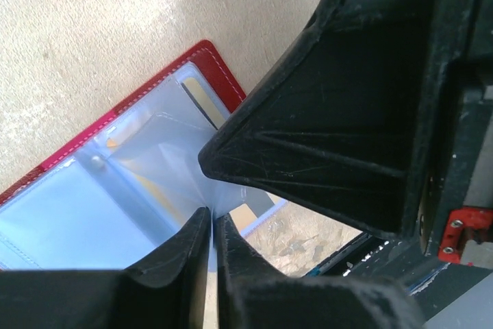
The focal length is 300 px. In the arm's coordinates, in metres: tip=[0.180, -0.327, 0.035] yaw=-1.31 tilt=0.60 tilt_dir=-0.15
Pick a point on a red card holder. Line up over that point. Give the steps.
Red card holder: at (203, 55)
Going straight down, the gripper lands at: (205, 201)
Offset right in the picture ≈ 0.000 m
Offset up in the picture ≈ 0.078 m
Picture right, in the arm's axes = (cos(yaw), sin(yaw)) = (cos(-1.31), sin(-1.31)) = (0.258, -0.966)
Picture up, in the arm's axes = (-sin(yaw), cos(yaw)) = (0.966, 0.258)
Move = offset right × picture right + offset up × picture up = 0.000 × (0.258, -0.966) + 0.078 × (0.966, 0.258) = (0.075, 0.020) m
New position = tip + move = (0.180, -0.327) + (0.075, 0.020) = (0.255, -0.307) m
Length of the move = √(0.075² + 0.020²) = 0.078 m
Lined up before the move (within 0.02 m)? 0.078 ≥ 0.02, so no
